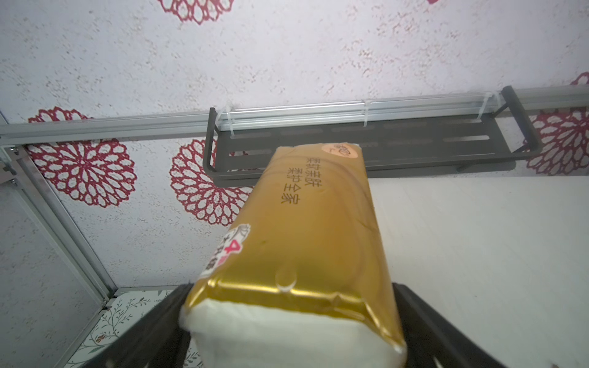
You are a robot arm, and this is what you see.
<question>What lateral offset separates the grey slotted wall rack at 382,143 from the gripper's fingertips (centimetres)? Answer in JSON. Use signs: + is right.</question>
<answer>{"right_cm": 15.0}</answer>
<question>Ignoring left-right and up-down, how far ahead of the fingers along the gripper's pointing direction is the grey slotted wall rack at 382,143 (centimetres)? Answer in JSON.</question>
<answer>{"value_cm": 27.4}</answer>
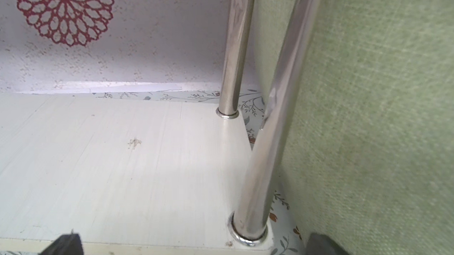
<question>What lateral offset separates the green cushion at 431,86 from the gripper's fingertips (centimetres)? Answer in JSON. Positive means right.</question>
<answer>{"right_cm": 8.6}</answer>
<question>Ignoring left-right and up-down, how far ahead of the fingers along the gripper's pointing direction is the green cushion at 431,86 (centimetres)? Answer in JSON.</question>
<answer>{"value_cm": 2.1}</answer>
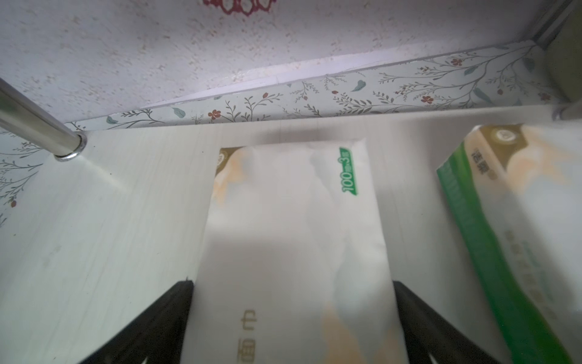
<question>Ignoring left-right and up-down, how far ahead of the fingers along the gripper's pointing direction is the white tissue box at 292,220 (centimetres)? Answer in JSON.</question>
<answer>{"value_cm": 1.5}</answer>
